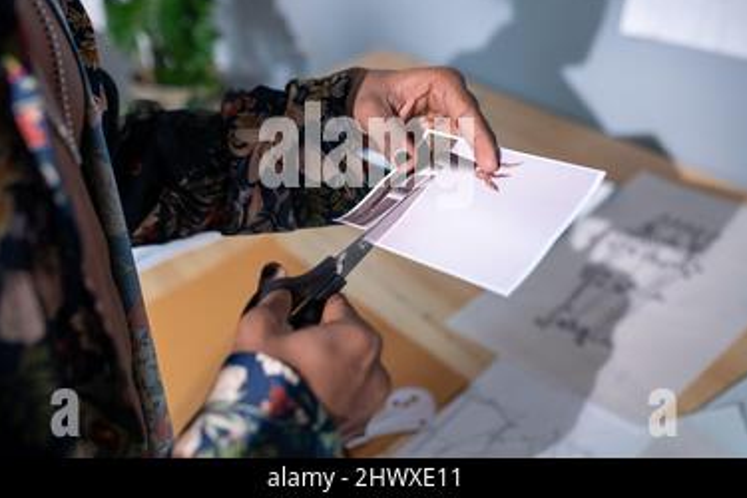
**Question:** Roughly how far is the pair of scissors at (327, 271) from point (385, 104) in the actual scene?
**Answer:** Around 16.2 cm.

**Question:** In terms of distance to the camera, which is greater: point (385, 104) or point (186, 242)?
**Answer:** Point (186, 242).

**Question:** how far is it the scissors blade at (373, 236) to point (54, 325)
**Answer:** Around 21.7 cm.

**Question:** Identify whichever of point (54, 325) and the scissors blade at (373, 236) lies farther from the camera.
**Answer:** The scissors blade at (373, 236).

**Question:** How far does the pair of scissors at (327, 271) lie from the point of view of this shot?
**Answer:** Around 64.6 cm.

**Question:** Find the distance between point (325, 166) and the camera.
**Answer:** Around 74.2 cm.

**Question:** How far off is point (325, 166) from point (186, 242)?
**Answer:** Around 20.0 cm.

